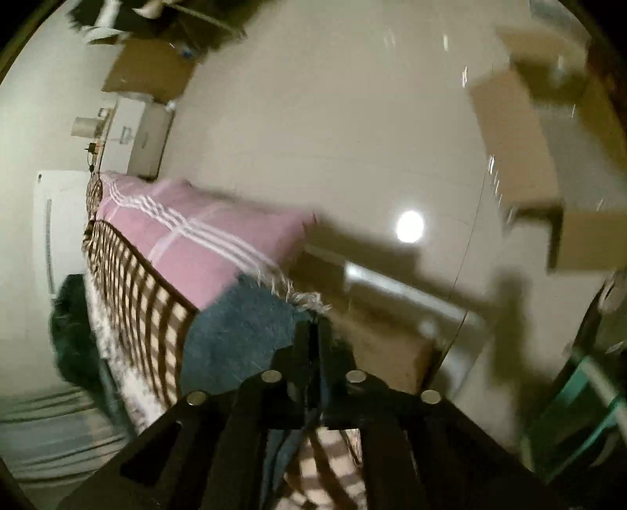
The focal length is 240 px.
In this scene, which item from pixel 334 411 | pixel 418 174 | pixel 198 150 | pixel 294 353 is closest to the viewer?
pixel 334 411

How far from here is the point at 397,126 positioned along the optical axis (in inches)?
23.02

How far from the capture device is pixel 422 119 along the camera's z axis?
1.780 feet

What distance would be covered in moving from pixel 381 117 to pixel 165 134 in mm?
1601

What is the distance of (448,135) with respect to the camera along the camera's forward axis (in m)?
0.51

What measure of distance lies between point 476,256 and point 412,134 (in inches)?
15.04

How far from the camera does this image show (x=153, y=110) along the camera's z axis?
1166 millimetres

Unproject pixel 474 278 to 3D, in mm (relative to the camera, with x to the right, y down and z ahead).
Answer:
(420, 27, 515)

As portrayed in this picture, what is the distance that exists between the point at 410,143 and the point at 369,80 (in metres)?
0.30

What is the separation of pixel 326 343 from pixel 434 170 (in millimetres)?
632

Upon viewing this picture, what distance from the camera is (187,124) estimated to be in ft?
3.97

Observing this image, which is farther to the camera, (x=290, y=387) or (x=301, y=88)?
(x=301, y=88)

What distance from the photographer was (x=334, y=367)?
0.08 m

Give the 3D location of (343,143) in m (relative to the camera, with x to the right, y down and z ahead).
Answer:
(0.102, -0.390, 0.677)

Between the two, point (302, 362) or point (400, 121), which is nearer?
point (302, 362)

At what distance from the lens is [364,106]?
0.63 m

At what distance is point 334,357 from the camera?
8.4 cm

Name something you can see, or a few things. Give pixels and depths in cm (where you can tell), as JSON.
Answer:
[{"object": "white cabinet", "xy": [141, 137], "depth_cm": 118.2}, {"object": "pants", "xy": [239, 330]}, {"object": "glossy floor", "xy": [333, 137], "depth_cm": 69.3}, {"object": "pink striped cloth", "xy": [196, 235]}, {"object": "brown checked blanket", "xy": [133, 306]}]
